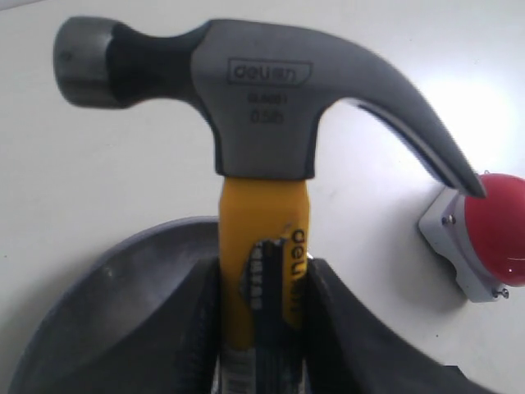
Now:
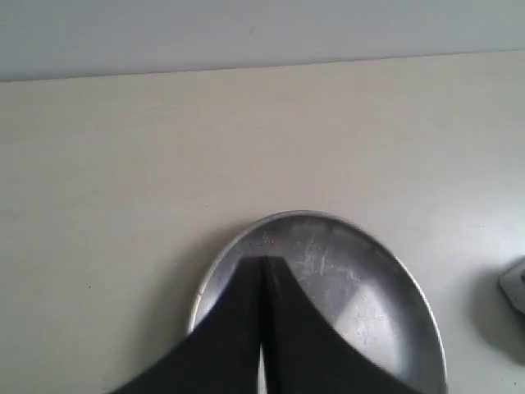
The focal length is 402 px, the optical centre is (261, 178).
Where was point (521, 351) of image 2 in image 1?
[442, 298]
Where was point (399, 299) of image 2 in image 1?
hidden
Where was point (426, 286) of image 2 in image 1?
[335, 259]
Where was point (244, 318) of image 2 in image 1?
on the gripper
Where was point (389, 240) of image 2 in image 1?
hidden
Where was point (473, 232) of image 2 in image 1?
[388, 171]
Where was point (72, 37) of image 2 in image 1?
out of view
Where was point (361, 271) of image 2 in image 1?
hidden
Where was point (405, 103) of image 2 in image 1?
[298, 10]
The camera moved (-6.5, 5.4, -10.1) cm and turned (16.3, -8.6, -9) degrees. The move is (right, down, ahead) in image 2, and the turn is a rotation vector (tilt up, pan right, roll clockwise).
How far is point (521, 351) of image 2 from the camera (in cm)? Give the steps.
Match in image 1: (442, 298)
Lens distortion: small
Corrected for the turn = (442, 298) rotated by (-16.3, 8.6, 9) degrees = (521, 499)
Shift in y = 499 - 351 = 148 px
Pixels from centre = 499 - 178 = 321 px
Depth = (focal length × move down - pixels from centre × move ahead) / shift = (402 × 5.4 - 321 × (-10.1)) / 148 = (2170.8 - (-3242.1)) / 148 = 5412.9 / 148 = 36.6 cm
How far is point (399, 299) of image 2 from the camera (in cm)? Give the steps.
Match in image 1: hidden, so can't triangulate
Estimated depth ≈ 32.2 cm
